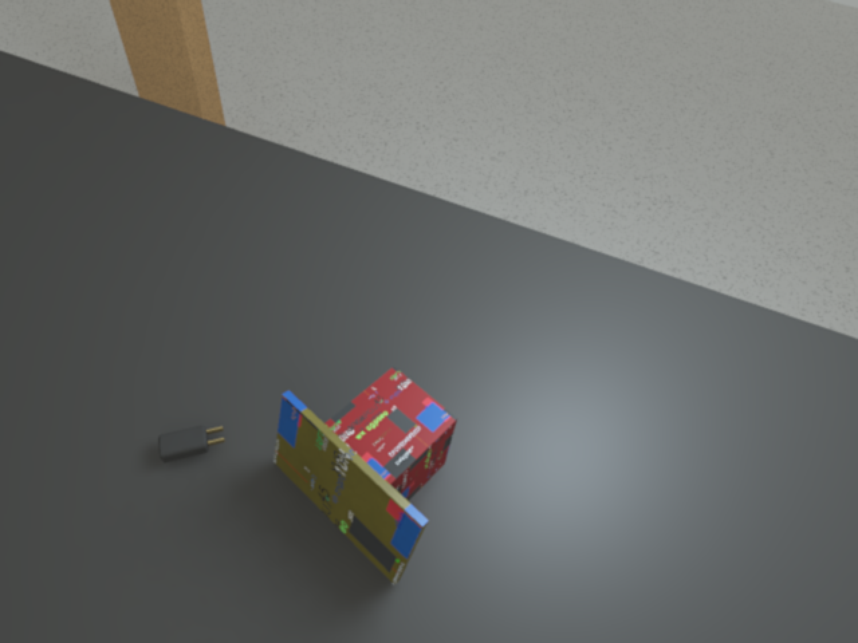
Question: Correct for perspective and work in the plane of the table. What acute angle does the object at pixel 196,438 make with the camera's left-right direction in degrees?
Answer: 19°.

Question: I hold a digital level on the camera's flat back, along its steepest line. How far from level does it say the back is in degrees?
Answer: 40°.

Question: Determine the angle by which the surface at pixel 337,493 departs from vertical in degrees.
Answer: 13°.

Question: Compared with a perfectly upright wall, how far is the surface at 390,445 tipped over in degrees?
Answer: 90°.

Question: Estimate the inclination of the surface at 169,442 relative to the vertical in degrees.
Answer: 90°.

